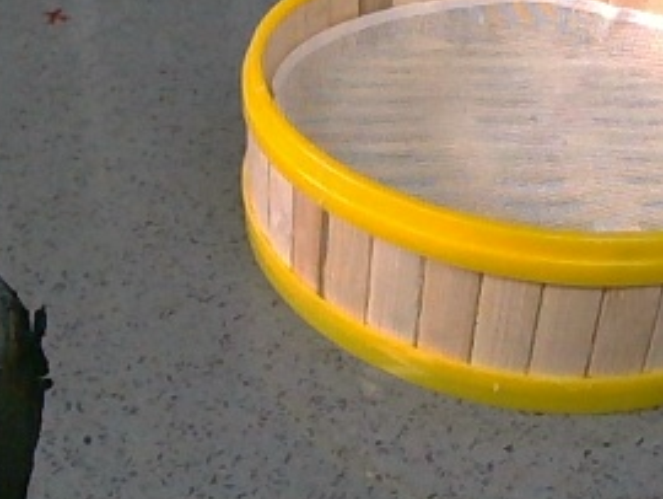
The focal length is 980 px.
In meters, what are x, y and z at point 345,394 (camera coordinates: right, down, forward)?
(0.004, 0.045, 0.313)

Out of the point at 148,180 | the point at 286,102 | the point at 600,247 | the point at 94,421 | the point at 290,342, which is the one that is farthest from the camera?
the point at 148,180

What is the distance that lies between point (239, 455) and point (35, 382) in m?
0.20

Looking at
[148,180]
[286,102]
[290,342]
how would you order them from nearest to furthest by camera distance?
[290,342] → [286,102] → [148,180]

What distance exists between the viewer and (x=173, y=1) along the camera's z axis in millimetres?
539

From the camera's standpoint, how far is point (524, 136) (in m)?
0.38

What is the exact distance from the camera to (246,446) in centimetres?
29.7

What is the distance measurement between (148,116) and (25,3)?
144 millimetres

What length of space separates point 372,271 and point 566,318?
0.193ft

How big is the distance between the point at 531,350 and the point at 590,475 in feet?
0.13

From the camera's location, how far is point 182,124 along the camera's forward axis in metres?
0.44

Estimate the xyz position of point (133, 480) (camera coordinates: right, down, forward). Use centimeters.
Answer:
(-5.6, 6.5, 28.7)

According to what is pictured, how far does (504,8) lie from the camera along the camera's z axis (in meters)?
0.45

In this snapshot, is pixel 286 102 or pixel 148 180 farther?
pixel 148 180

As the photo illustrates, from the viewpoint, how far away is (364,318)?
313 mm

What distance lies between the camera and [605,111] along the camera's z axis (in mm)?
403

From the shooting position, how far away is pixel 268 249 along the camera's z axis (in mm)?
344

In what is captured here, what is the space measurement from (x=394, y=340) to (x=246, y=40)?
24.4 centimetres

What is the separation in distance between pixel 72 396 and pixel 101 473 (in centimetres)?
3.2

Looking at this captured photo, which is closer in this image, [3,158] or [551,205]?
[551,205]

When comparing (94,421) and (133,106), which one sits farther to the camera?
(133,106)

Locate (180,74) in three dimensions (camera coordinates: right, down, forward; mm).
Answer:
(-73, -85, 472)

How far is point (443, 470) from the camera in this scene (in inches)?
11.46
